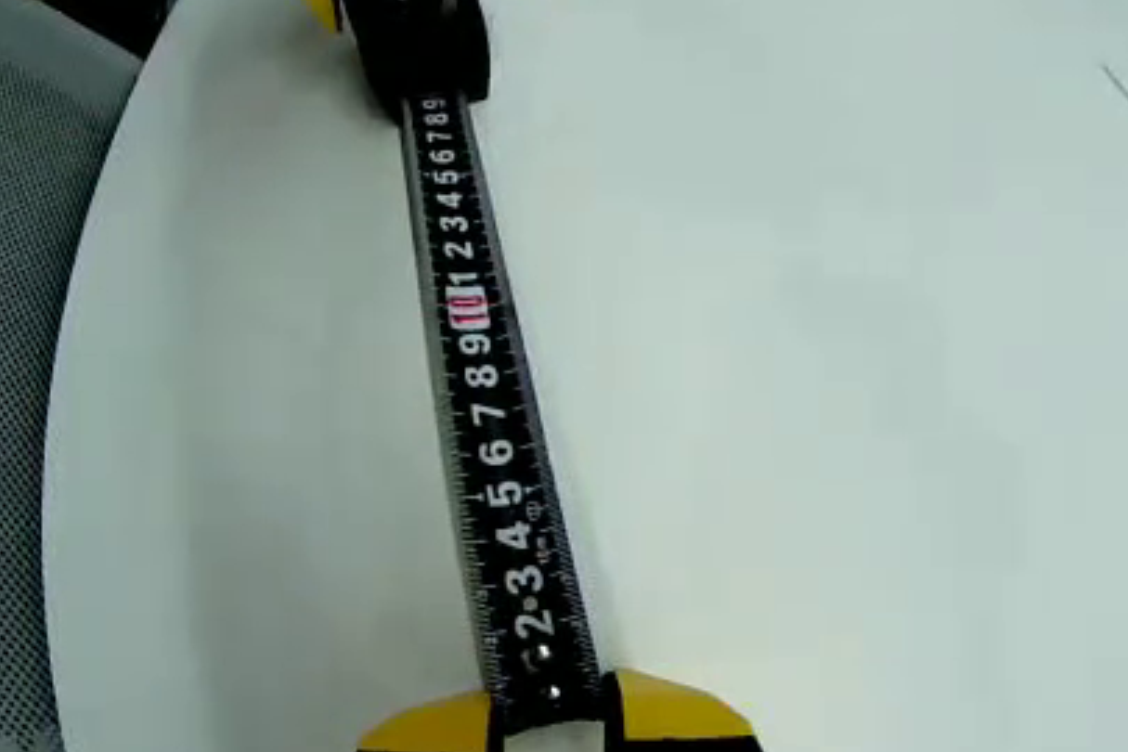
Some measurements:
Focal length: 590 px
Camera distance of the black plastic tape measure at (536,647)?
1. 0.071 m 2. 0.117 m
2. 0.117 m
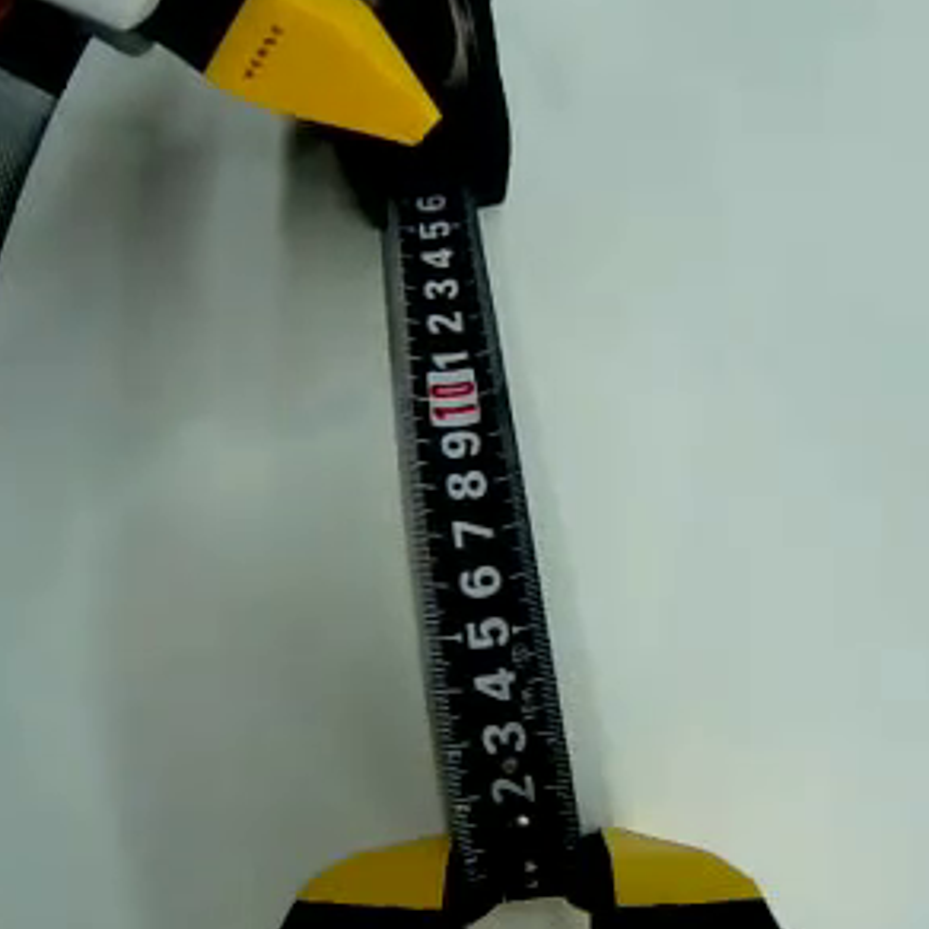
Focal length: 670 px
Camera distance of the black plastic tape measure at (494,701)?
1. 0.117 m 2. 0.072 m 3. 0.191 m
1. 0.117 m
